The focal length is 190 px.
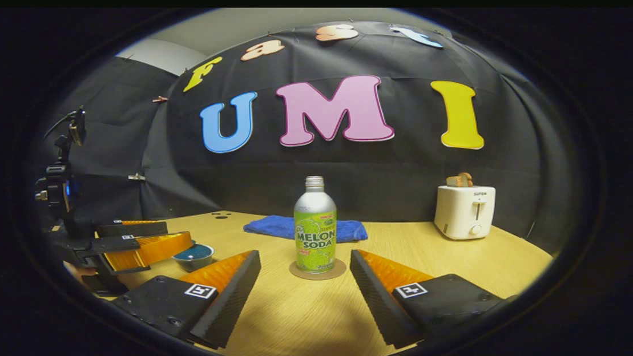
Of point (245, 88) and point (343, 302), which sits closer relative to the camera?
point (343, 302)

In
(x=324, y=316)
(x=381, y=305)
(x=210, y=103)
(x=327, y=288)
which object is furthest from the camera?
(x=210, y=103)

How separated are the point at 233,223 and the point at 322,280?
1.603 feet

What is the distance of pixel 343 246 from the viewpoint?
41.2 cm

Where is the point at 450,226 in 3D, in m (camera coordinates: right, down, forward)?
(0.341, 0.131, 0.350)

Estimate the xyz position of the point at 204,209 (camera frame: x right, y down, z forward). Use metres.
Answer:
(-0.560, 0.174, 0.771)

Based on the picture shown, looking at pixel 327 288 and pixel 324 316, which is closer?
pixel 324 316

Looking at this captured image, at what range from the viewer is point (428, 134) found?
19.82 inches

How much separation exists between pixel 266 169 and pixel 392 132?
46.9cm

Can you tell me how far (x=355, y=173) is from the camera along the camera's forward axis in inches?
23.34

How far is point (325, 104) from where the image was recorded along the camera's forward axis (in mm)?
571

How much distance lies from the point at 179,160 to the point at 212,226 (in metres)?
0.488

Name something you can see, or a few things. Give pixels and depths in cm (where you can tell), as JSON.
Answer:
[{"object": "teacup", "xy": [193, 257]}, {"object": "green melon soda bottle", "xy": [315, 233], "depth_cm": 26.3}, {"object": "white toaster", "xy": [464, 211]}, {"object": "round coaster", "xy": [319, 277], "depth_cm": 26.7}]

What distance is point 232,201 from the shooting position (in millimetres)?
730

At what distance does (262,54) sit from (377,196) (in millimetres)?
806

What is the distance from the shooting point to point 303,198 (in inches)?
10.82

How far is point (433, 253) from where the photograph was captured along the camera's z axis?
12.17 inches

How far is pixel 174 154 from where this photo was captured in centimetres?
75.3
